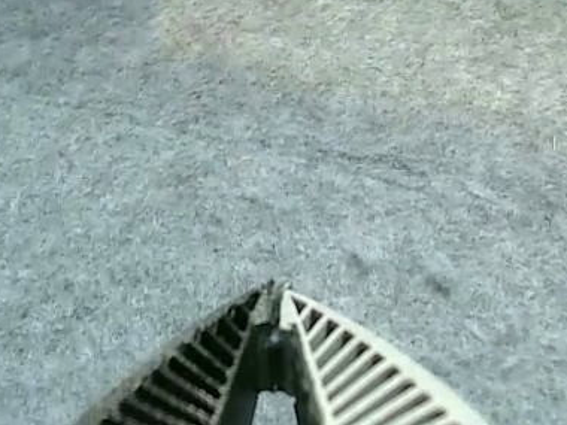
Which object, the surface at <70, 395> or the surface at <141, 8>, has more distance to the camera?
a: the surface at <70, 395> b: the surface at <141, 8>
b
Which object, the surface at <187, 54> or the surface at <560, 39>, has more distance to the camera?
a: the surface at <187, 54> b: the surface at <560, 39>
a
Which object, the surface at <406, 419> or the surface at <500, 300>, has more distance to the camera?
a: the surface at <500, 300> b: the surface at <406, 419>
a
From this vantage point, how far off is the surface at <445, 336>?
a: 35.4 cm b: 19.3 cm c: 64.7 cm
b
